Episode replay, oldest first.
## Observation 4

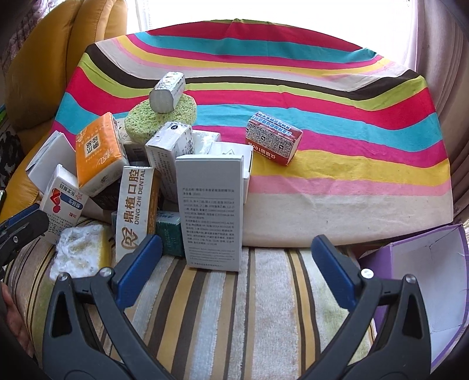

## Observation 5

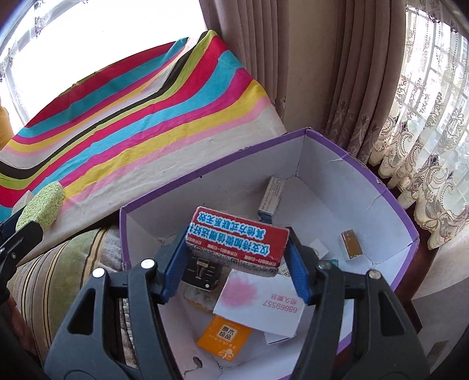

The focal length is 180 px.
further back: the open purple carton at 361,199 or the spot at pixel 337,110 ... the spot at pixel 337,110
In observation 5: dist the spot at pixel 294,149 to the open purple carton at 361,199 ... 134 mm
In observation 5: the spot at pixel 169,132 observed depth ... 290 mm
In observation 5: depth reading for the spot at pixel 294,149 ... 277 mm
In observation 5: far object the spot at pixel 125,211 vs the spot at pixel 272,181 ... the spot at pixel 272,181
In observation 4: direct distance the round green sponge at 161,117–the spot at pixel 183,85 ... 44 mm
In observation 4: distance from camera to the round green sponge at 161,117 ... 154 mm
